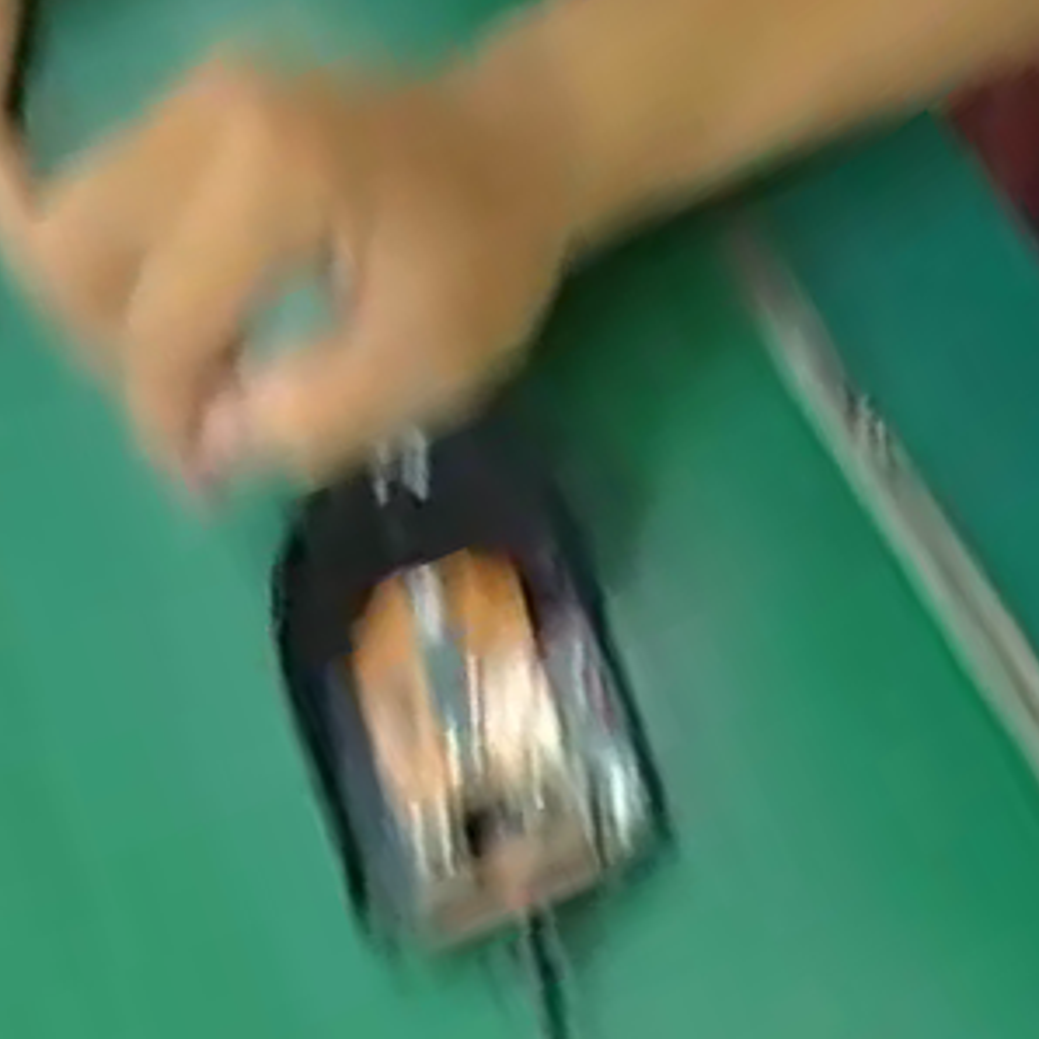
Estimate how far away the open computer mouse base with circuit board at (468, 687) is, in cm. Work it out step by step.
Opposite edges: (383, 461), (532, 923)
Actual size ≈ 9.7 cm
Size in pixels = √((532 − 383)² + (923 − 461)²) = 485 px
Focal length ≈ 1960 px
Depth = focal length × actual size ÷ size in pixels = 1960 × 9.7 ÷ 485 = 39.2 cm
